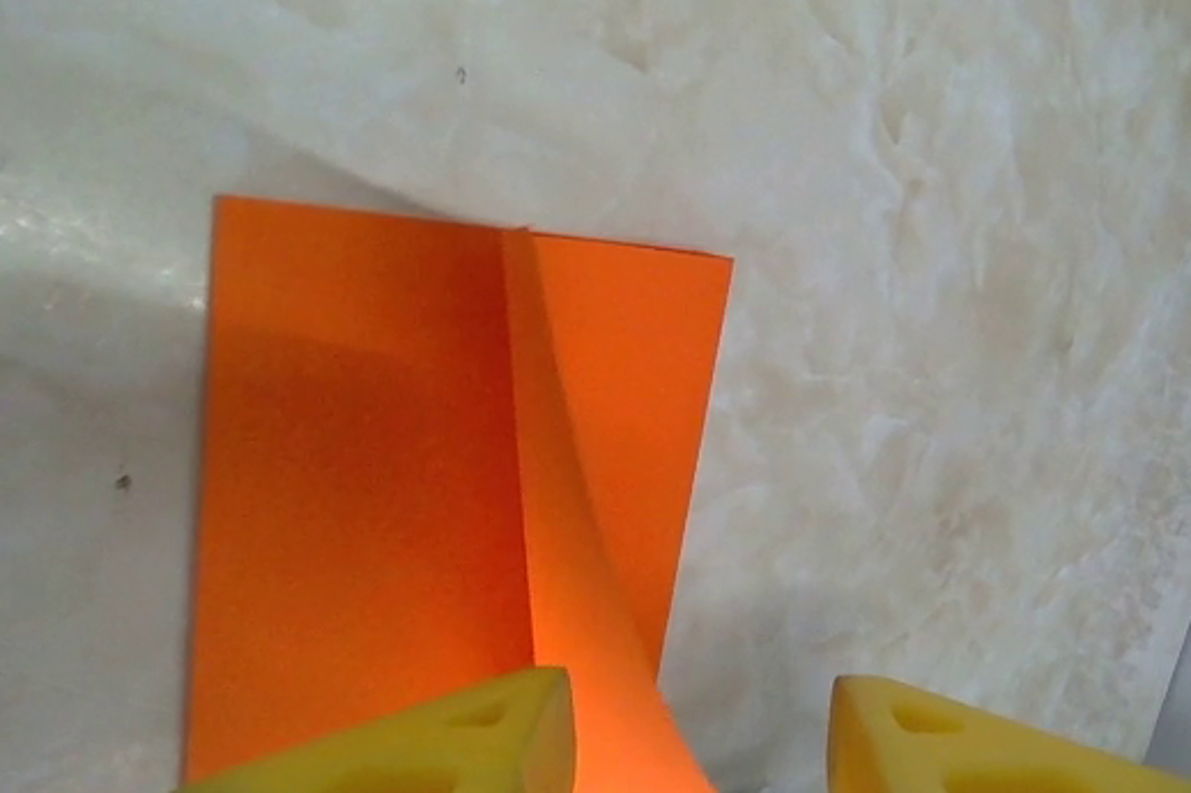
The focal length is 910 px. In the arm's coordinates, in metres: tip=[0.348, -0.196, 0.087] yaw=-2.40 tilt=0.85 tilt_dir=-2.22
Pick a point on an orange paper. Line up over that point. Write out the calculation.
Orange paper: pixel (458, 412)
Spot straight below the gripper: (351, 509)
Error right in the picture ≈ 0.019 m
Error up in the picture ≈ 0.011 m
Picture right, in the arm's axes = (cos(yaw), sin(yaw)) = (cos(-2.40), sin(-2.40)) = (-0.737, -0.675)
Picture up, in the arm's axes = (-sin(yaw), cos(yaw)) = (0.675, -0.737)
Move = error right * picture right + error up * picture up = 0.019 * (-0.737, -0.675) + 0.011 * (0.675, -0.737) = (-0.007, -0.021) m
New position = tip + move = (0.348, -0.196) + (-0.007, -0.021) = (0.341, -0.217) m
Distance to move = sqrt((-0.007)^2 + (-0.021)^2) = 0.022 m
Lined up before the move (within 0.02 m)? 0.022 >= 0.02, so no
